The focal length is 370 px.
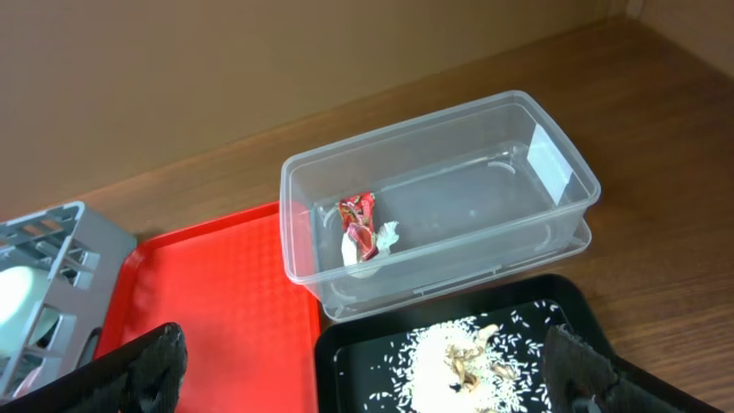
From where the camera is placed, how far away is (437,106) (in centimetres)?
62.7

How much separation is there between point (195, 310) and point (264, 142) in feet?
1.037

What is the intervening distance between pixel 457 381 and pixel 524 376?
6.4cm

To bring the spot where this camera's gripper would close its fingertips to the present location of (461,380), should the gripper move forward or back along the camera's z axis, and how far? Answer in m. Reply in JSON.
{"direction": "forward", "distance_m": 0.264}

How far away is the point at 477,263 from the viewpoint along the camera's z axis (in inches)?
15.99

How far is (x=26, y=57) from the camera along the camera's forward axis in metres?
0.522

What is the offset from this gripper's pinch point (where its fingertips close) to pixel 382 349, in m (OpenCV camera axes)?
(0.021, 0.120, 0.304)

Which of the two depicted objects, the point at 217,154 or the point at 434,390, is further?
the point at 217,154

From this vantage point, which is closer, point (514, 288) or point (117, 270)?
point (514, 288)

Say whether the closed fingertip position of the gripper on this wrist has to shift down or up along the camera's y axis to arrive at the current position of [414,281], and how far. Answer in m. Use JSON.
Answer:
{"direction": "down", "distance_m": 0.050}

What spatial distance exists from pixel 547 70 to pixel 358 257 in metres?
0.463

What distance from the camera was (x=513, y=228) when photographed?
0.345 meters

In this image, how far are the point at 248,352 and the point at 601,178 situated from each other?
48.5 centimetres

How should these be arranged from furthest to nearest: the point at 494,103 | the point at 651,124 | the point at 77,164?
the point at 77,164 > the point at 651,124 > the point at 494,103

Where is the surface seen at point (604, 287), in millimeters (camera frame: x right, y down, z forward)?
(254, 86, 387)

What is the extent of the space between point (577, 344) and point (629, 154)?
1.675 feet

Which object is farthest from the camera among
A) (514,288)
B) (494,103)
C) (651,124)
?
(651,124)

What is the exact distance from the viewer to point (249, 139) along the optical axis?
692mm

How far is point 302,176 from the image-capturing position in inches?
18.92

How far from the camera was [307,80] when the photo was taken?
2.100ft

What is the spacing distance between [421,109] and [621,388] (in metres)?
0.598

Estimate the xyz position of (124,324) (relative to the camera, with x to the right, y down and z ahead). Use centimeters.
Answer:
(-32.4, 16.1, 49.9)

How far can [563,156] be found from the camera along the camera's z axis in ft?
1.285

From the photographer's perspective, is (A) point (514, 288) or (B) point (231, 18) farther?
(B) point (231, 18)

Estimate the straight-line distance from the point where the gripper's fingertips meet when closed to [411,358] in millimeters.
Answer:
320

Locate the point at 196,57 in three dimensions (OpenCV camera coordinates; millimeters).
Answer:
(-258, -227, 571)

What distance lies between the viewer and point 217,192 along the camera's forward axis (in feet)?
2.039
